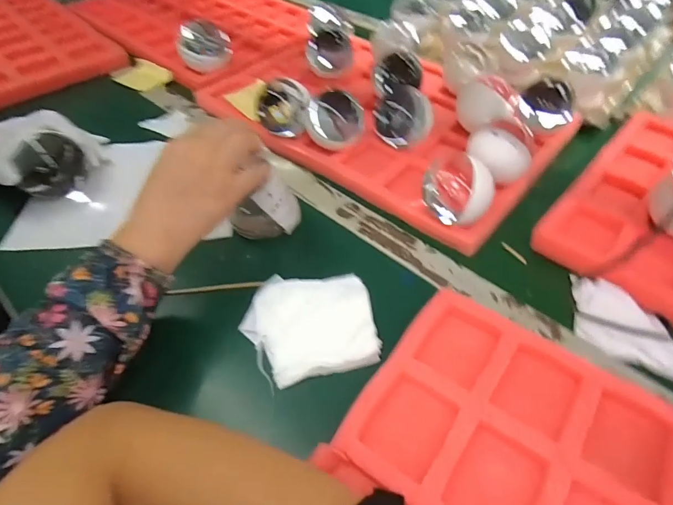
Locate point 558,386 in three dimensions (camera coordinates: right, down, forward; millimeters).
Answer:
(179, 108, 318)

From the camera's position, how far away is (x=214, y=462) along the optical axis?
280mm

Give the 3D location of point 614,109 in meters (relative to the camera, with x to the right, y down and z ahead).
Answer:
(0.424, -0.218, 0.595)

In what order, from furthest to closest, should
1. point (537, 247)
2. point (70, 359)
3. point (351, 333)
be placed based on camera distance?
point (537, 247) > point (351, 333) > point (70, 359)

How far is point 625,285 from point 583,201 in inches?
4.48

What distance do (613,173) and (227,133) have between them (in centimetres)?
46.1

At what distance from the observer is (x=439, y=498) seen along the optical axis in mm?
273

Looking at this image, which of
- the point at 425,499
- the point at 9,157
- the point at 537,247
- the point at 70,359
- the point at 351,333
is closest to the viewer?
the point at 425,499

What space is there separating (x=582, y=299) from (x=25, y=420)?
1.562 feet

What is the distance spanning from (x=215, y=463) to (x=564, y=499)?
23.5 centimetres

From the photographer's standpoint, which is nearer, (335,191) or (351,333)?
(351,333)

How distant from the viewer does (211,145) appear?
35.1 centimetres

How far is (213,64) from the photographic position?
70.3 cm

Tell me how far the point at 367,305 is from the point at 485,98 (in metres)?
0.339

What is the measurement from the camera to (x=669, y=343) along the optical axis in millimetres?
360

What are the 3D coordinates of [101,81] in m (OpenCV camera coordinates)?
(-0.391, -0.288, 0.728)

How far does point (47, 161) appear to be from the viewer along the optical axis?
501 mm

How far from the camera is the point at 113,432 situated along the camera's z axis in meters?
0.274

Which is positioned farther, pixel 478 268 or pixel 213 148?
pixel 478 268

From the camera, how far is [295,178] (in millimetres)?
534

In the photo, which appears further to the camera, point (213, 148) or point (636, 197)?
point (636, 197)

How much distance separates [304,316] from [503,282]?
0.714ft

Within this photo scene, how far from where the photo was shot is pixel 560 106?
1.754ft
